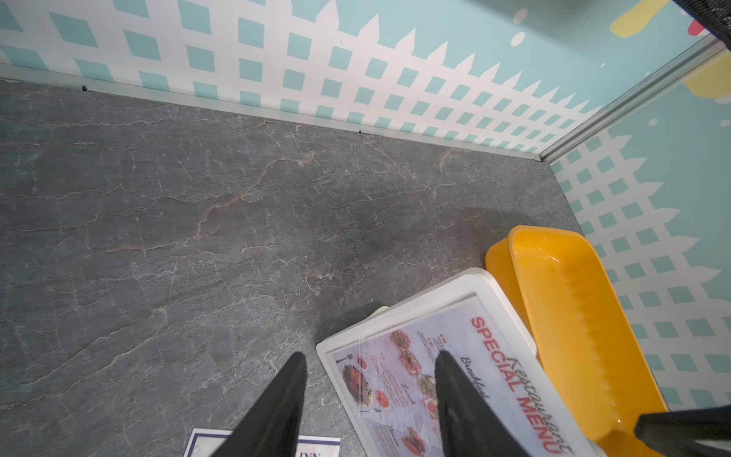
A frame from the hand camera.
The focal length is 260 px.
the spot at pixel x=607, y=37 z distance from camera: 445 millimetres
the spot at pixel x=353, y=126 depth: 481 millimetres
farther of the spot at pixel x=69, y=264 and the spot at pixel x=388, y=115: the spot at pixel x=388, y=115
